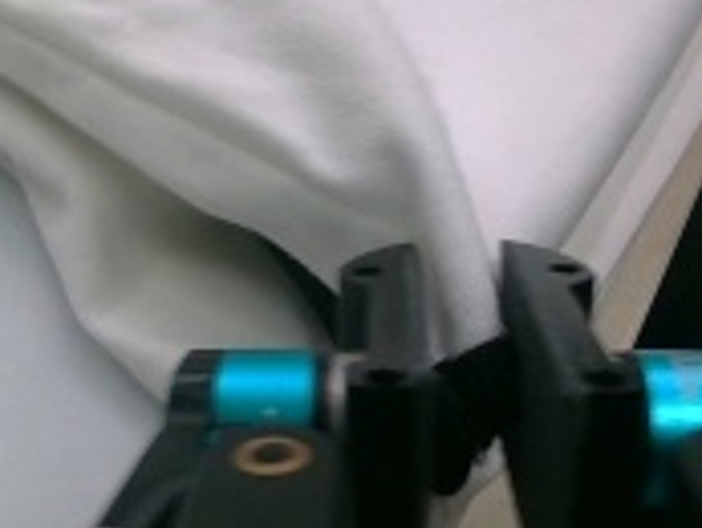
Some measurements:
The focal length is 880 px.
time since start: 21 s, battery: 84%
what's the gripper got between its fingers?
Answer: a fold of white cloth
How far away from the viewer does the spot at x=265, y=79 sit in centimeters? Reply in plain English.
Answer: Close to 12.1 centimeters.
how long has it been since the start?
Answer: 21 seconds
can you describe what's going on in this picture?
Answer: this is a close-up from a camera looking past a pair of black jaws with bright blue parts. pale, folded fabric fills most of the view, with a tan strip and a dark area over on the right.
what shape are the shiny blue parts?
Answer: they're shaped like short cylinders.
